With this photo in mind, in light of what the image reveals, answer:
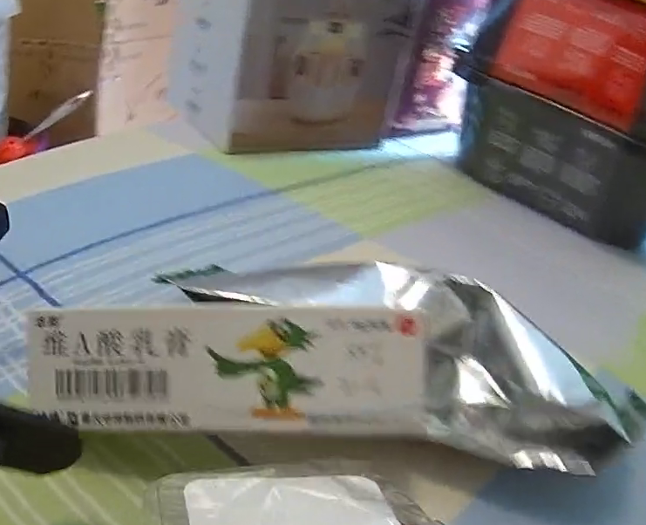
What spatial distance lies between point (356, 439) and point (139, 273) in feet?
0.439

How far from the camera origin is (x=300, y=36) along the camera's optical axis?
0.420m

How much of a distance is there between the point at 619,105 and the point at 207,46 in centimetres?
28.0

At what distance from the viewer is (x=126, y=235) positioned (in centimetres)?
32.5

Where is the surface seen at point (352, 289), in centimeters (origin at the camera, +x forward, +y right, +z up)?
(23.1, 1.0, -0.9)

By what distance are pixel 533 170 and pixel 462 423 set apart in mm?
288

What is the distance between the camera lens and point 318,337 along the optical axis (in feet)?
0.624

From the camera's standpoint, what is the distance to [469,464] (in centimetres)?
22.1

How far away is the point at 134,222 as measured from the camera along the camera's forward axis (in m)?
0.339

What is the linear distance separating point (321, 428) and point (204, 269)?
139mm

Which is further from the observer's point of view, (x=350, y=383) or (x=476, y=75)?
(x=476, y=75)

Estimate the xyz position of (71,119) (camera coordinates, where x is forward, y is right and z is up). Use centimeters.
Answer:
(103.2, -41.5, 25.8)

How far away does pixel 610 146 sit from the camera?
1.322ft

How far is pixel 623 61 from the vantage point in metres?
0.388

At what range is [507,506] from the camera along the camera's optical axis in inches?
8.15

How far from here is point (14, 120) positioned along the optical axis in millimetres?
1057

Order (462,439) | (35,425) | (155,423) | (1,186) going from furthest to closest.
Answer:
1. (1,186)
2. (462,439)
3. (155,423)
4. (35,425)

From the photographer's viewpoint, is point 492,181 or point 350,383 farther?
point 492,181

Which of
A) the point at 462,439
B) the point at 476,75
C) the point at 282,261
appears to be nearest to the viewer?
the point at 462,439

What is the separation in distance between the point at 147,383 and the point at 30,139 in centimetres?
93.9

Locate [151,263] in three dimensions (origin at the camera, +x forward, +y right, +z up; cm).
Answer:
(30.4, -8.1, 0.1)

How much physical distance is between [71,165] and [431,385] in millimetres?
282

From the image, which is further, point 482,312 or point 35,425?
point 482,312
